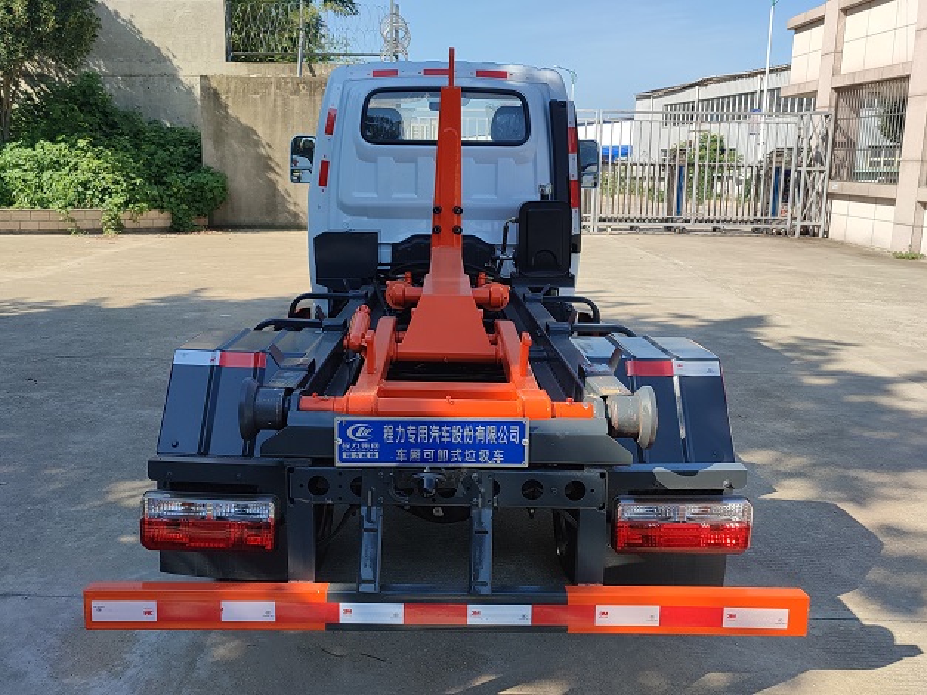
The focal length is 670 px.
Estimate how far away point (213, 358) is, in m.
2.184
